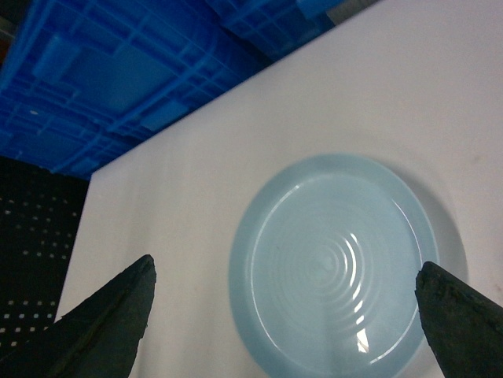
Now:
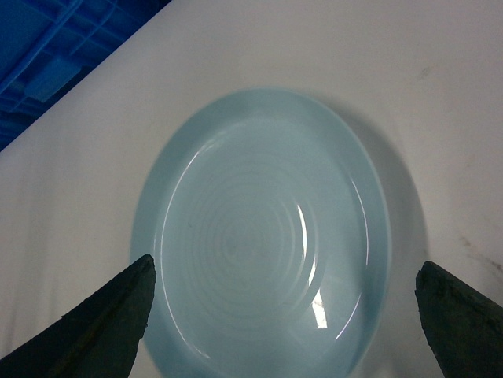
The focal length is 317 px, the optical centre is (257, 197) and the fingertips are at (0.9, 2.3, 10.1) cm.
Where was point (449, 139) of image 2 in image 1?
[492, 211]
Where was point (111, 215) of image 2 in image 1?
[209, 229]
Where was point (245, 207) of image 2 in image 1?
[324, 239]
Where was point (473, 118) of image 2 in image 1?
out of view
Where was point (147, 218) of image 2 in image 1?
[244, 237]
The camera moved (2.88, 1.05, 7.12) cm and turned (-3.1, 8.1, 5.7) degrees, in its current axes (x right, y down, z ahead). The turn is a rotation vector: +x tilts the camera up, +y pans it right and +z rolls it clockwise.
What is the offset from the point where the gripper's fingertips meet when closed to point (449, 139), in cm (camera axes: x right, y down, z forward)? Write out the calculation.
In image 1: (492, 211)
Lens distortion: small
Corrected for the turn = (492, 211) rotated by (3.1, -8.1, -5.7) degrees = (428, 174)
Disparity in y = 174 - 139 = 35 px
Pixels from centre = 174 - 197 = -23 px
Depth = (focal length · move down - pixels from centre · move ahead) / disparity = (317 · 1.05 - (-23) · 7.12) / 35 = (332.85 - (-163.76)) / 35 = 496.61 / 35 = 14.2 cm
Right of the camera = (x - centre x) · depth / focal length = (449 - 257) · 14.2 / 317 = 8.6 cm
Down from the camera = (y - centre y) · depth / focal length = (139 - 197) · 14.2 / 317 = -2.6 cm
From the fingertips = (right, down, depth) - fingertips = (8.6, -2.6, 14.2) - (0.9, 2.3, 10.1) = (7.7, -4.9, 4.1) cm
Between the fingers? no
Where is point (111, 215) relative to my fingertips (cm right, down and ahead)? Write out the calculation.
In image 1: (209, 229)
Lens distortion: small
Corrected for the turn = (209, 229) rotated by (3.1, -8.1, -5.7) degrees = (165, 219)
Disparity in x = 165 - 111 = 54 px
Pixels from centre = 165 - 257 = -92 px
Depth = (focal length · move right - pixels from centre · move ahead) / disparity = (317 · 2.88 - (-92) · 7.12) / 54 = (912.96 - (-655.04)) / 54 = 1568 / 54 = 29.0 cm
Right of the camera = (x - centre x) · depth / focal length = (111 - 257) · 29.0 / 317 = -13.4 cm
Down from the camera = (y - centre y) · depth / focal length = (215 - 197) · 29.0 / 317 = 1.6 cm
From the fingertips = (right, down, depth) - fingertips = (-13.4, 1.6, 29.0) - (0.9, 2.3, 10.1) = (-14.3, -0.7, 18.9) cm
Between the fingers? no
